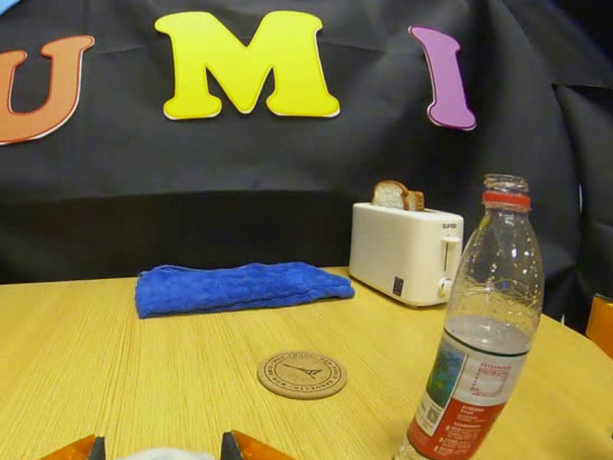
Can you see a blue towel? (Y/N) Answer: Y.
Report the depth value at the surface at 42,236. Answer: 56.9 cm.
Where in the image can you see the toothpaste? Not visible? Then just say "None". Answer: None
Point to the round coaster, then give the depth in centimeters. Not visible? Then just say "None". Answer: 302,376, 32.4 cm
Find a white toaster. Give the pixel, then the depth in centimeters. Not visible? Then just say "None". Answer: 405,252, 53.9 cm
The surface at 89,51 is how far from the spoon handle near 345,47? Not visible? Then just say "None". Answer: None
